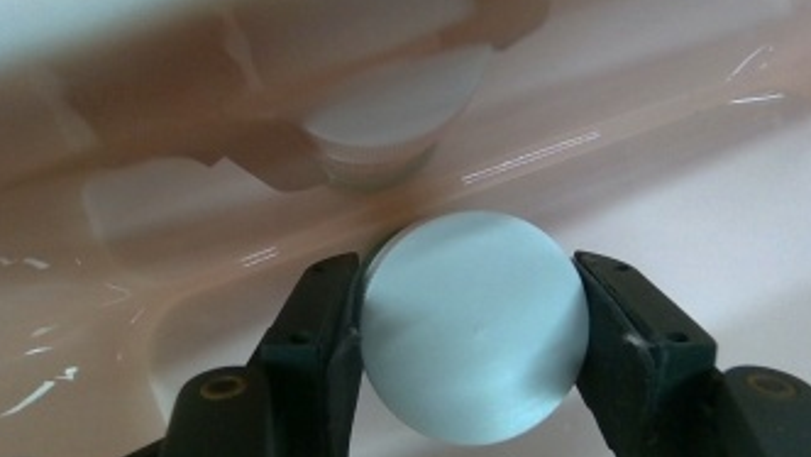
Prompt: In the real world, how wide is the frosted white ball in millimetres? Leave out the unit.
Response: 39

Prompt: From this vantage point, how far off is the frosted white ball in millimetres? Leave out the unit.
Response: 88

